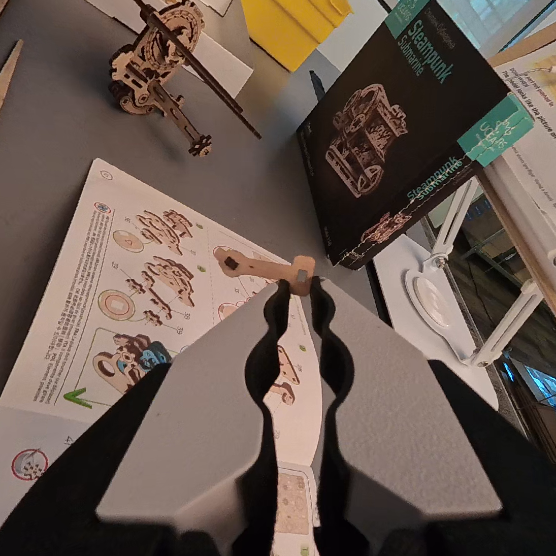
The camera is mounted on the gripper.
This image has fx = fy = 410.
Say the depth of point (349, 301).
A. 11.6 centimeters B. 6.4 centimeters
A. 11.6 centimeters
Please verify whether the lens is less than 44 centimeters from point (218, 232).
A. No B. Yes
B. Yes
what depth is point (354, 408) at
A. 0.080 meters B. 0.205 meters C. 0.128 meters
A. 0.080 meters
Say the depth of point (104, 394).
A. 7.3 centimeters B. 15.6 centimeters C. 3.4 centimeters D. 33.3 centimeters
B. 15.6 centimeters
